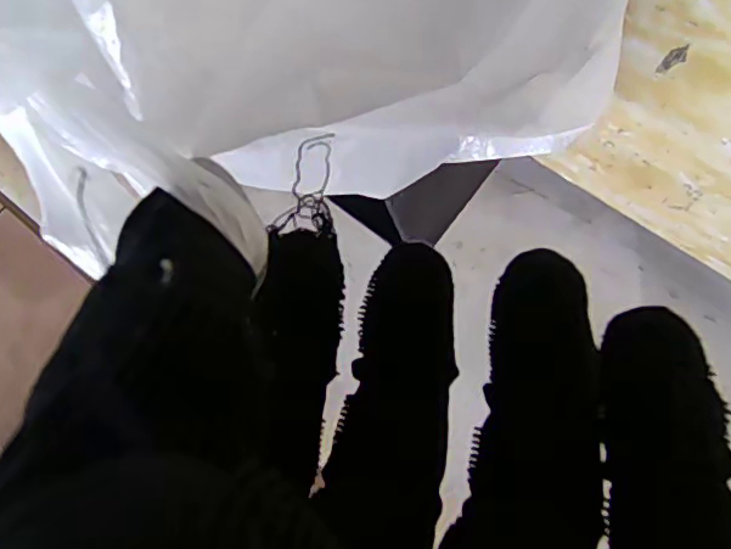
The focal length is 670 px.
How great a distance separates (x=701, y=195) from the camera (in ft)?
1.406

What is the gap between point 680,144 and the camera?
1.277 ft

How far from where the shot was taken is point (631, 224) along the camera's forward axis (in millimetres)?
582

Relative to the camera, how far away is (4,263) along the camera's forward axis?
25.34 inches

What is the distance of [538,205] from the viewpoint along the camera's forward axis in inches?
23.72

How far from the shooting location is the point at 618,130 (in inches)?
16.65

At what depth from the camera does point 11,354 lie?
23.90 inches

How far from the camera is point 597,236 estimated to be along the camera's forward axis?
591 mm

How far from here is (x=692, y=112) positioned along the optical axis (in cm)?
35.2
